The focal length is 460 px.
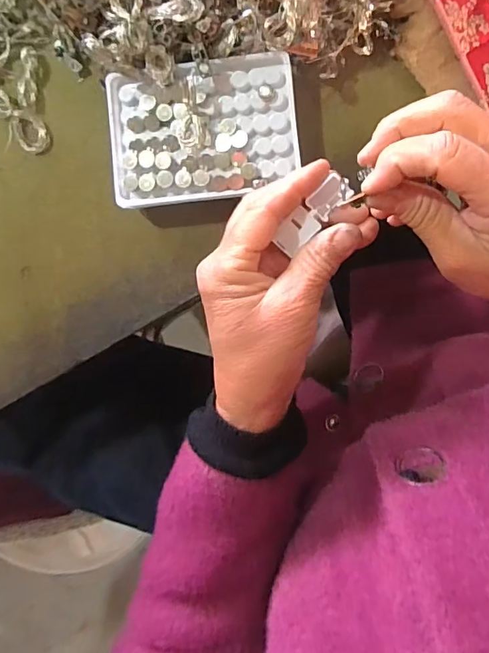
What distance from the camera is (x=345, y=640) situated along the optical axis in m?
0.261

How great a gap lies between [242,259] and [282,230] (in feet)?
0.117

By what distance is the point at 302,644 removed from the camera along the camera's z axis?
26.0 cm

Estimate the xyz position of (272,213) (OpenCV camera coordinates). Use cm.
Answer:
(1.7, -6.8, 24.9)

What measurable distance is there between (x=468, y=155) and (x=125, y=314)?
26.9 centimetres

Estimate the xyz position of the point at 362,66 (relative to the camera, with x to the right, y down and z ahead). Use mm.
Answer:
(88, -196, 294)

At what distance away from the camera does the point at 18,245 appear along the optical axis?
1.217 feet

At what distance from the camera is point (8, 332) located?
0.385m

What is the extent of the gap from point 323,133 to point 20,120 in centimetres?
22.8

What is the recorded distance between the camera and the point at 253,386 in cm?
26.3

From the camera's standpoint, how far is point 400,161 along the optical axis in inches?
7.83

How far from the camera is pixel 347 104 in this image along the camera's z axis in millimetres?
304

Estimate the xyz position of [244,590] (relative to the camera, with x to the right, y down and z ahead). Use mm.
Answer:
(6, 141, 318)

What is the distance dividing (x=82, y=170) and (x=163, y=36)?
0.397 ft

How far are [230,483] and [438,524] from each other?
111mm

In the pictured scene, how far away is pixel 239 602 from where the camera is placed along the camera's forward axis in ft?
1.048

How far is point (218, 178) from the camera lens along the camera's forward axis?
30.3 cm

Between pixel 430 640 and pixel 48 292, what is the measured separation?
0.315 metres
